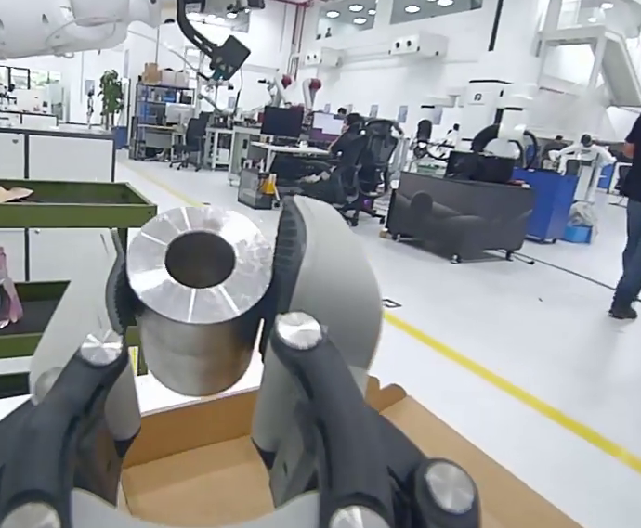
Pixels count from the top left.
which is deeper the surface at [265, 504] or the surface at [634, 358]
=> The surface at [634, 358].
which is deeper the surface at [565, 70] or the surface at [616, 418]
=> The surface at [565, 70].
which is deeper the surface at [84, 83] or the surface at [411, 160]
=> The surface at [84, 83].
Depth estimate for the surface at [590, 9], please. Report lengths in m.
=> 4.50 m.
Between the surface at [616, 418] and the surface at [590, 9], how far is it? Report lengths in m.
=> 4.27 m.
